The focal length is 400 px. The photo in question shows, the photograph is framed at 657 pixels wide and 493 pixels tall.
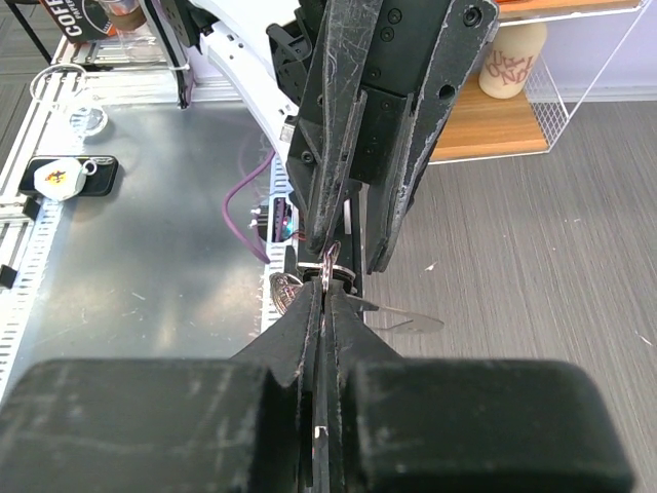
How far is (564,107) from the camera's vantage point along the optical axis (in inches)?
26.78

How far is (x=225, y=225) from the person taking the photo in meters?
0.619

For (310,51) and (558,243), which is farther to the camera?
(558,243)

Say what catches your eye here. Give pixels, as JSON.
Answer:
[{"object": "keyring", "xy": [326, 265]}]

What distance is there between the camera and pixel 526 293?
1.846ft

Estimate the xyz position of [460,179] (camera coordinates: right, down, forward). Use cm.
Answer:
(21.1, -10.8, 64.9)

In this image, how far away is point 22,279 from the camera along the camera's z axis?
58.8cm

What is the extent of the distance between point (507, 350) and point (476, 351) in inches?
1.58

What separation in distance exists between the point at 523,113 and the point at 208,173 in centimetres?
54.5

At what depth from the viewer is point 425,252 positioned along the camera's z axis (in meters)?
0.595

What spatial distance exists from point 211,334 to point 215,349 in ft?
0.074

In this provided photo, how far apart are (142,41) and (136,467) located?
96.4cm

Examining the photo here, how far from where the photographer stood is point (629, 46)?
69.1 centimetres

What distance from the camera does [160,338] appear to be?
0.545 metres

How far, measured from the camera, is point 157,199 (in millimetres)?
643

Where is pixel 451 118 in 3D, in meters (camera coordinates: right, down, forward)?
(0.209, -0.220, 0.690)

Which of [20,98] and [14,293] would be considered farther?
[20,98]
